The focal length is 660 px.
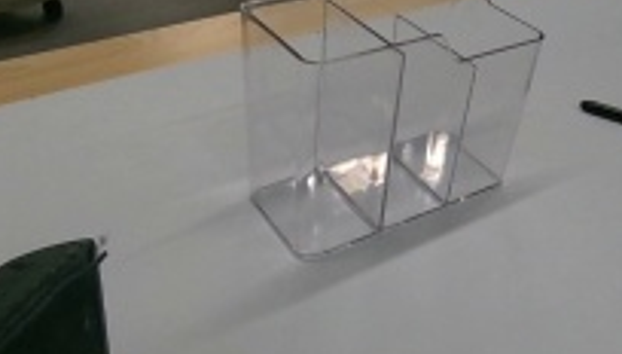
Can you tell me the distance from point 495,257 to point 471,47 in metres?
0.110

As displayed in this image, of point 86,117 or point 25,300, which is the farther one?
point 86,117

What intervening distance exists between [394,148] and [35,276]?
222 mm

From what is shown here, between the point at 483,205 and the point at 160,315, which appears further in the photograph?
the point at 483,205

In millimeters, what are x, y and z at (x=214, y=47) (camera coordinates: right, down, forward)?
(-72, -97, 509)

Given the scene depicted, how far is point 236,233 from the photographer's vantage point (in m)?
0.318

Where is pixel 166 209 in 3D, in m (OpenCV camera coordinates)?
(-0.072, 0.016, 0.331)

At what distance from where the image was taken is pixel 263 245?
1.023 ft

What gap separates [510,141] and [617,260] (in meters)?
0.078

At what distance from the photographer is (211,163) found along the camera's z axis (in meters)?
0.362

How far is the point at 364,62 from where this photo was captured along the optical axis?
0.832 feet

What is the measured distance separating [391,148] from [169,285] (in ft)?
0.374

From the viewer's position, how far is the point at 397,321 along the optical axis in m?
0.277

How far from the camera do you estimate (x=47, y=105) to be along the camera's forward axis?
1.324ft

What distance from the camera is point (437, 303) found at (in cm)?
28.6

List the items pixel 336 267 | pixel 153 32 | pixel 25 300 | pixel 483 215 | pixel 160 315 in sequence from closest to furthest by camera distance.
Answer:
1. pixel 25 300
2. pixel 160 315
3. pixel 336 267
4. pixel 483 215
5. pixel 153 32

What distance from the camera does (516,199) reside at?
13.61 inches

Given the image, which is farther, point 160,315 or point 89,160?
point 89,160

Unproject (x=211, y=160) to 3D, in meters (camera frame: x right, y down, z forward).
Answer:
(-0.054, -0.009, 0.365)

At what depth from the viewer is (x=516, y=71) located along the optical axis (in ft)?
1.001

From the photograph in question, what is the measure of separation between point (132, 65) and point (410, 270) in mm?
280

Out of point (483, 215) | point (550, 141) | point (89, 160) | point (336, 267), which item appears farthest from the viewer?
point (550, 141)
